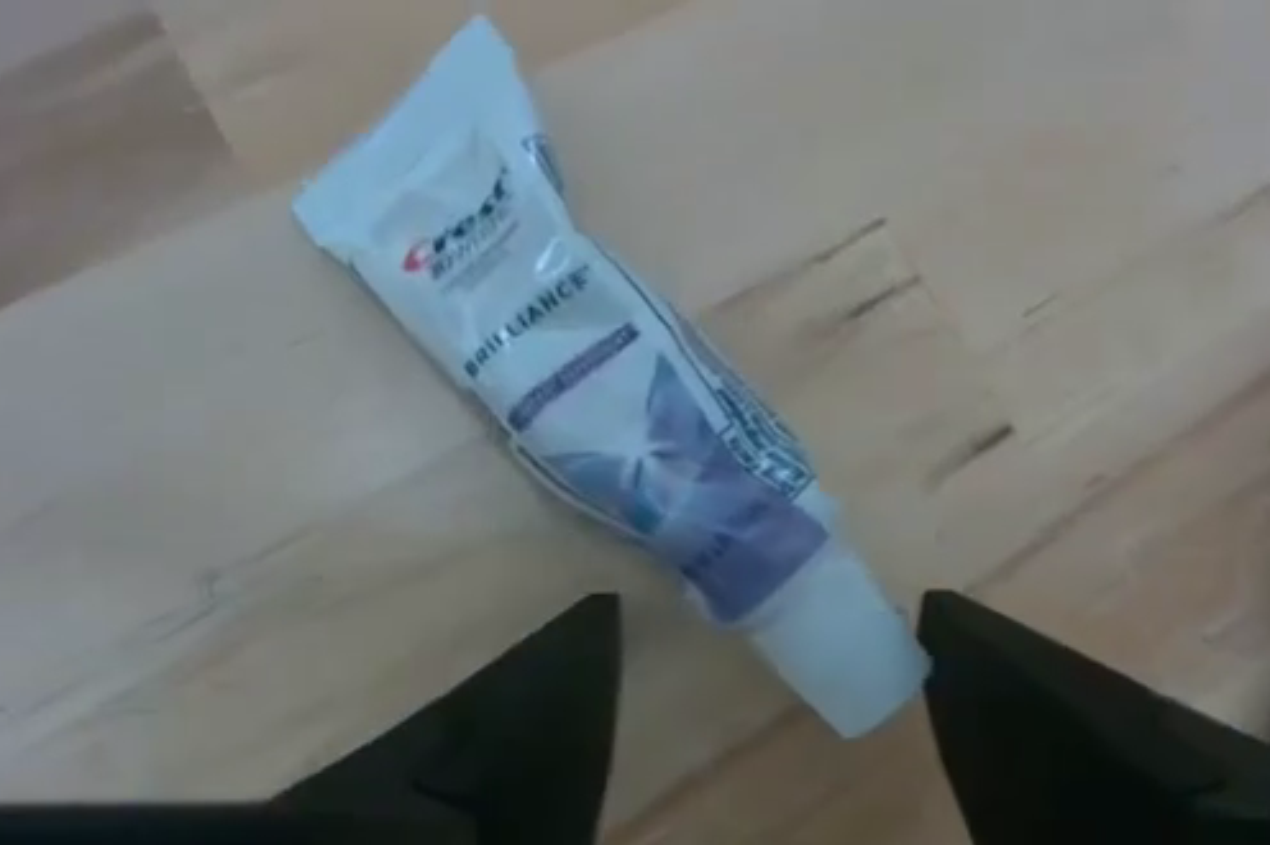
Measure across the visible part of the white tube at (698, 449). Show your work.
True size: about 9.6 cm
Endpoints: (386, 115), (918, 684)
Size in the image = sqrt((918 - 386)^2 + (684 - 115)^2) = 779 px
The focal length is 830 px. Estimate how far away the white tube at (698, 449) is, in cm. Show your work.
Distance from the camera = focal length * true size / size in the image = 830 * 9.6 / 779 = 10.2 cm
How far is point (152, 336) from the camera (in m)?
0.104
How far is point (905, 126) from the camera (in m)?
0.127
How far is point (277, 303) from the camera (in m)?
0.107
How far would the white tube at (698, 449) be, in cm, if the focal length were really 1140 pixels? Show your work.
Distance from the camera = focal length * true size / size in the image = 1140 * 9.6 / 779 = 14.0 cm
